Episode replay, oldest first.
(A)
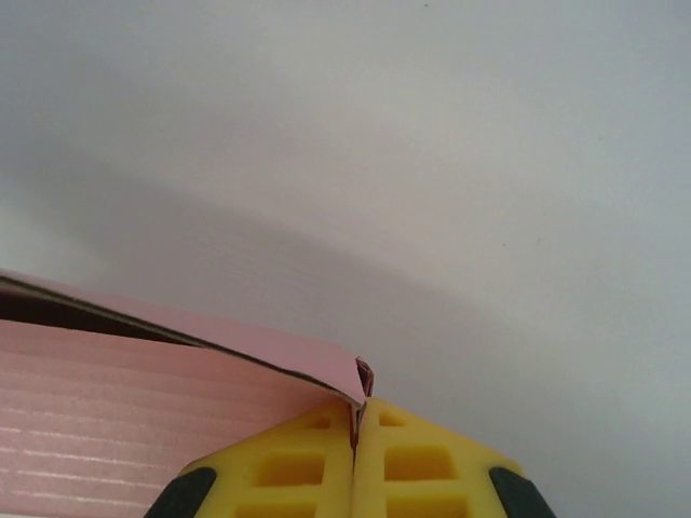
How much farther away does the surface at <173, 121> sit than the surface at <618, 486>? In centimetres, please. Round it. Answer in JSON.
{"result_cm": 5}
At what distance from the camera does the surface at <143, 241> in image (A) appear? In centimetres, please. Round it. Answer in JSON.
{"result_cm": 22}
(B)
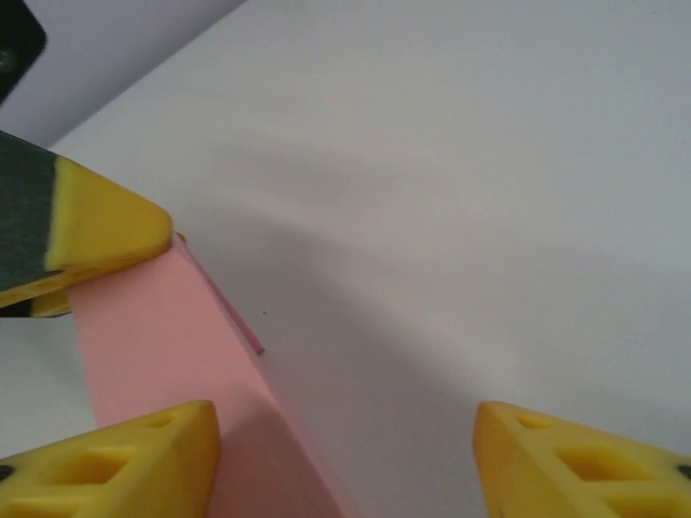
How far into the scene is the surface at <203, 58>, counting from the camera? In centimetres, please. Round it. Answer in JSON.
{"result_cm": 58}
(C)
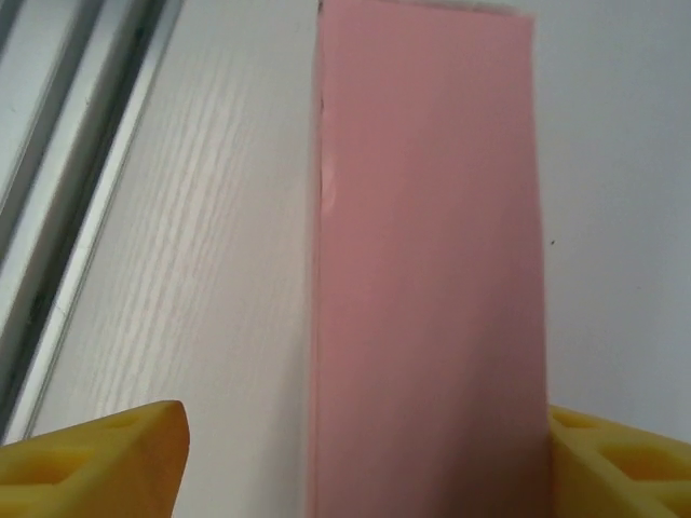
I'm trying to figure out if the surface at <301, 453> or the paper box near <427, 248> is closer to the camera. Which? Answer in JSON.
{"result": "paper box near <427, 248>"}
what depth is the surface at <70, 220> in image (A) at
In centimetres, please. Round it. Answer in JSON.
{"result_cm": 22}
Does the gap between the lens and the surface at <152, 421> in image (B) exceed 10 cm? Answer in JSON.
{"result": false}
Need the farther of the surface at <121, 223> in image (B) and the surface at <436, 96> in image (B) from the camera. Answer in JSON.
{"result": "surface at <436, 96> in image (B)"}
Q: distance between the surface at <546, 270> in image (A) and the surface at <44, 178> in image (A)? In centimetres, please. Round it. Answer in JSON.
{"result_cm": 29}
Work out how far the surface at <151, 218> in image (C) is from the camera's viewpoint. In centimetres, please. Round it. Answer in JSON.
{"result_cm": 16}
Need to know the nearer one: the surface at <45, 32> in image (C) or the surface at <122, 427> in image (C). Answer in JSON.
{"result": "surface at <122, 427> in image (C)"}
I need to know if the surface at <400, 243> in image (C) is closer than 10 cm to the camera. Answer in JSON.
{"result": true}
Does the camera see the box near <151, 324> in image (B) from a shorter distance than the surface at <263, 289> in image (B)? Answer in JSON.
{"result": true}
